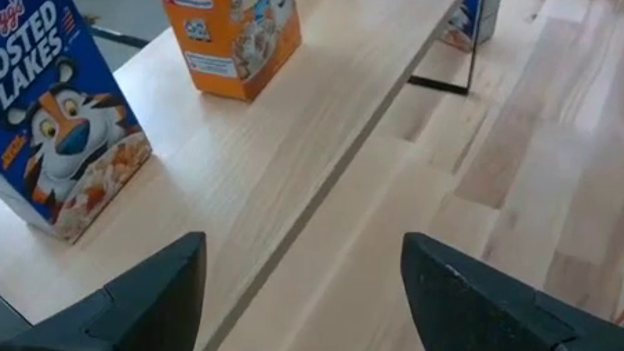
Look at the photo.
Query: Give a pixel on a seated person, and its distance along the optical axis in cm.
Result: can't see any seated person
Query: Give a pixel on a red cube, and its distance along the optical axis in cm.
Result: no red cube in this image
Query: depth of the blue box at 17,104
Answer in cm.
Result: 17.3
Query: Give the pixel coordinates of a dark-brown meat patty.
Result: no dark-brown meat patty in view
Query: Between point 500,47 and point 4,187, which is nearer the lens?
Result: point 4,187
